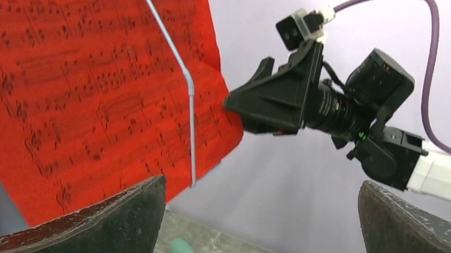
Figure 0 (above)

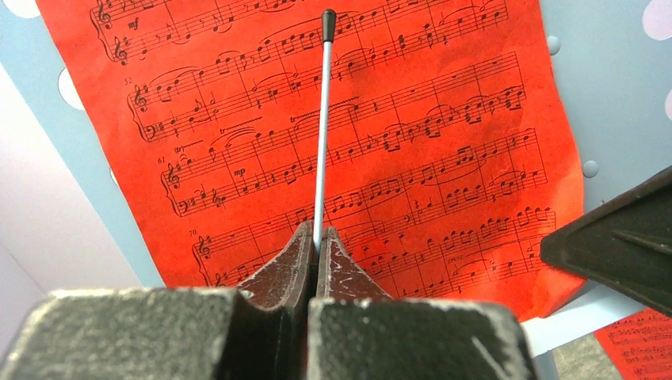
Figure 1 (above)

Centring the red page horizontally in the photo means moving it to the left.
